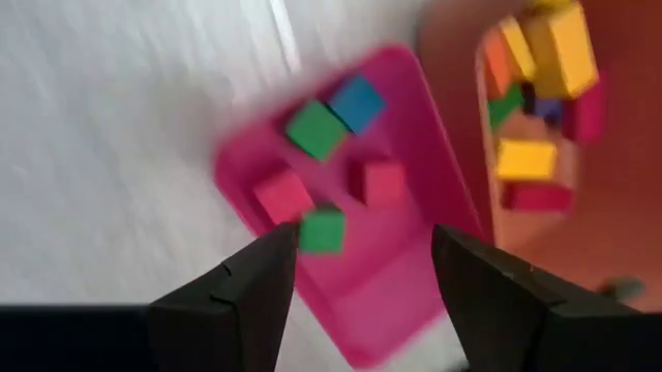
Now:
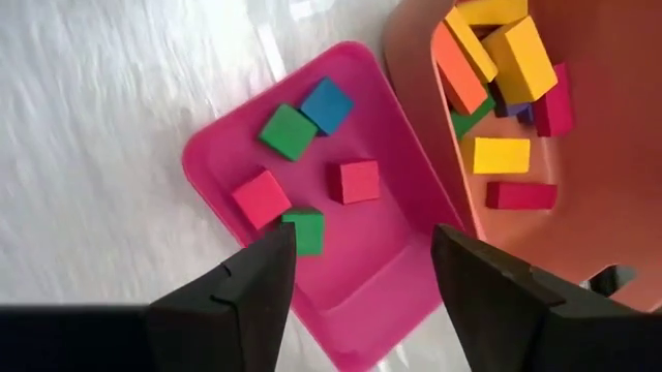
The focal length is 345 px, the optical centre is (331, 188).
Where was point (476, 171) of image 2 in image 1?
[501, 172]
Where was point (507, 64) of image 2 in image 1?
[546, 65]
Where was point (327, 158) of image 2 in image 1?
[351, 154]
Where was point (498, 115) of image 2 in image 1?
[525, 111]
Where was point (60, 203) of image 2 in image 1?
[72, 191]
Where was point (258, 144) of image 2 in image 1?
[282, 138]
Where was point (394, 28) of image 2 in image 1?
[435, 21]
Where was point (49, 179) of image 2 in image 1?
[60, 166]
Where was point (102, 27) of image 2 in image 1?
[117, 0]
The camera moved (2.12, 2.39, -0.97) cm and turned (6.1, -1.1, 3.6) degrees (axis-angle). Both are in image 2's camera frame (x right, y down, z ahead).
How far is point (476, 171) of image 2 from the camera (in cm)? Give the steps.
Match in image 1: (501, 172)
Lens distortion: small
Corrected for the turn = (501, 172) rotated by (-6.1, 1.1, -3.6) degrees = (509, 198)
Parallax in x = 509 - 476 = 33 px
Pixels from centre = 509 - 331 = 178 px
Depth = (focal length * move right - pixels from centre * move ahead) / parallax = (345 * 2.12 - 178 * (-0.97)) / 33 = (731.4 - (-172.66)) / 33 = 904.06 / 33 = 27.4 cm
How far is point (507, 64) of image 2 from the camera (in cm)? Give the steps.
Match in image 1: (546, 65)
Lens distortion: small
Corrected for the turn = (546, 65) rotated by (-6.1, 1.1, -3.6) degrees = (541, 91)
Parallax in x = 541 - 507 = 34 px
Pixels from centre = 541 - 331 = 210 px
Depth = (focal length * move right - pixels from centre * move ahead) / parallax = (345 * 2.12 - 210 * (-0.97)) / 34 = (731.4 - (-203.7)) / 34 = 935.1 / 34 = 27.5 cm
